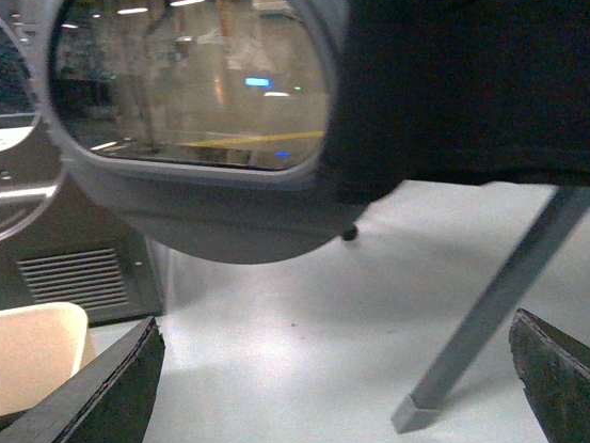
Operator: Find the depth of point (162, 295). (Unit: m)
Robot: 0.896m
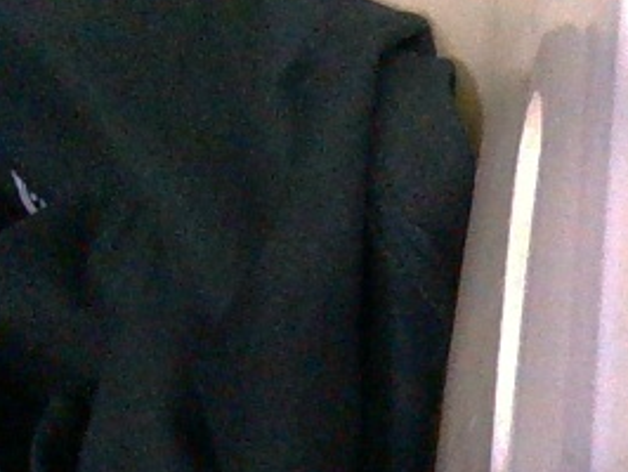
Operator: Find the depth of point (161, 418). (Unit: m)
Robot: 0.206m
